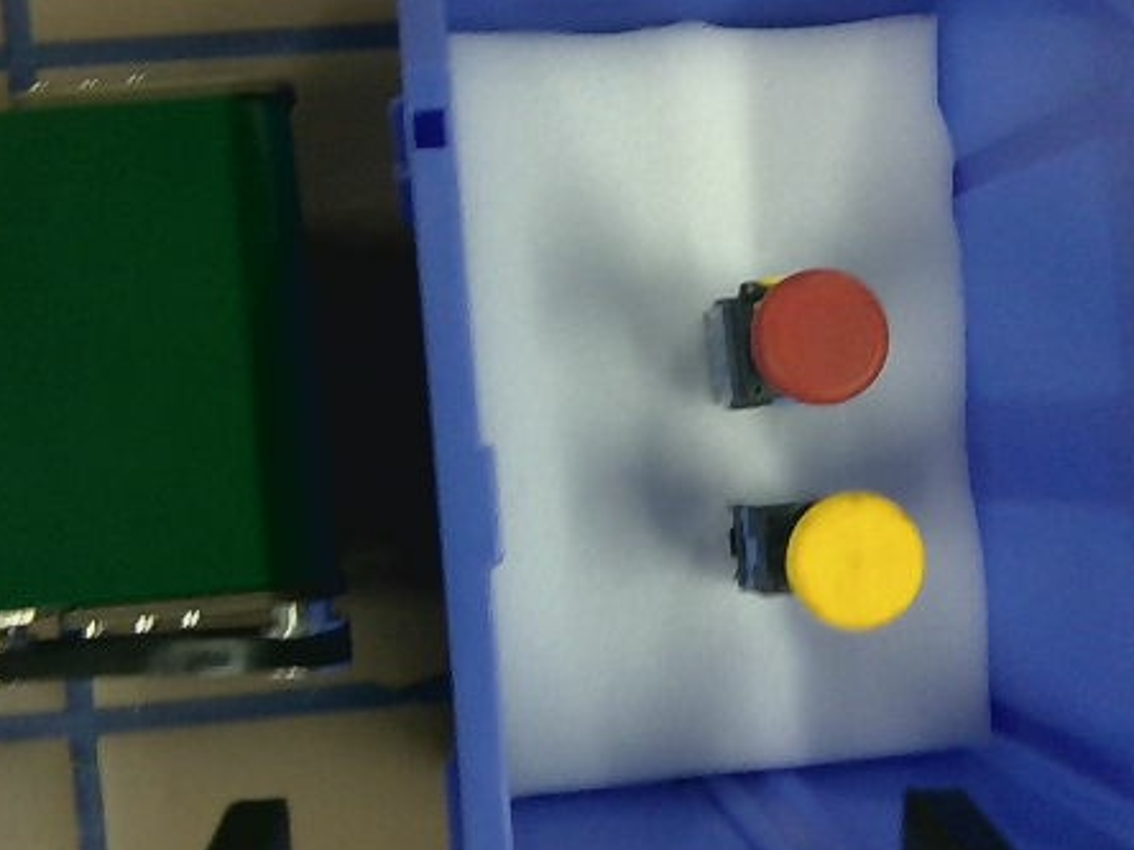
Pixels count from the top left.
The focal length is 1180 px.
- What's the depth of the yellow button at pixel (859,560) in this frame?
- 32.4 centimeters
- How far would I have to move to get from the yellow button at pixel (859,560) to the red cap at pixel (818,340) in a straight line?
- 6.1 centimeters
- The red cap at pixel (818,340) — how wide is it in reality?
- 3.7 centimeters
- How wide does the hand have to open to take the yellow button at pixel (859,560)?
- 3.8 centimeters
